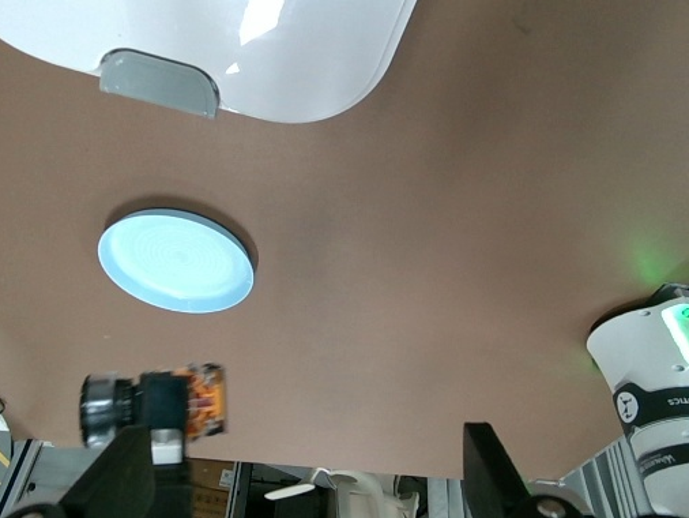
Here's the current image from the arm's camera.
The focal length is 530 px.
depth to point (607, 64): 0.433 meters
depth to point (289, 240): 0.617 meters
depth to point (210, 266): 0.652 meters
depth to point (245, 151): 0.520 meters
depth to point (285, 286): 0.684 meters
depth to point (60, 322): 0.774 meters
